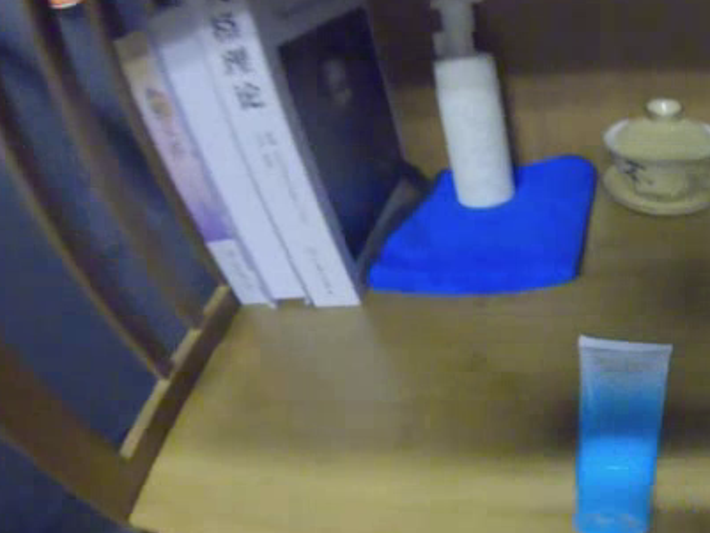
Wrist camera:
I'd like the distance from the camera to the surface at 287,112. -> ~30.8 cm
I'd like the distance from the camera to the white pump bottle near 473,108. -> ~38.2 cm
I'd like the distance from the camera to the surface at 638,324. -> ~28.9 cm
I'd like the distance from the camera to the blue cloth near 491,232. -> ~38.1 cm
I'd like the distance from the camera to the saucer near 666,206. -> ~34.8 cm
